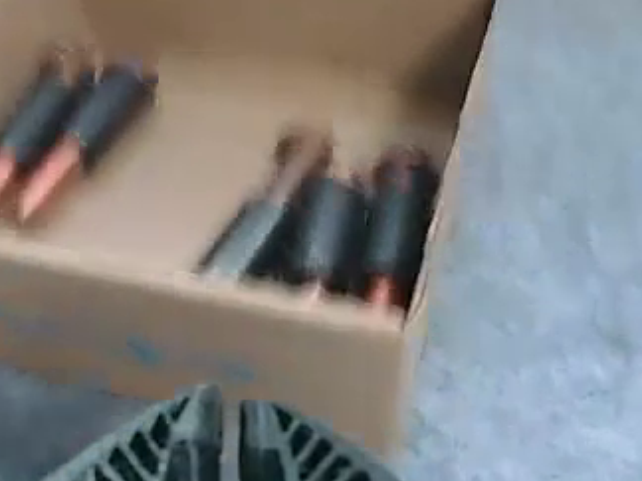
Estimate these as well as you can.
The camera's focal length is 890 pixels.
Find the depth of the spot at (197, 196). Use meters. 0.279
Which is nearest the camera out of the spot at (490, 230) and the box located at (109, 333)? box located at (109, 333)
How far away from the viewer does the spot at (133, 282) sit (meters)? 0.191
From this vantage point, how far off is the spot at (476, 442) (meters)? 0.221
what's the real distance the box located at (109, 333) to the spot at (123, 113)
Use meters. 0.106
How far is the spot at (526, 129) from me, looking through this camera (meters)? 0.301
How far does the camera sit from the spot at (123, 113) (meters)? 0.292
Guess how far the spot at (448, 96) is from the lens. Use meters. 0.311
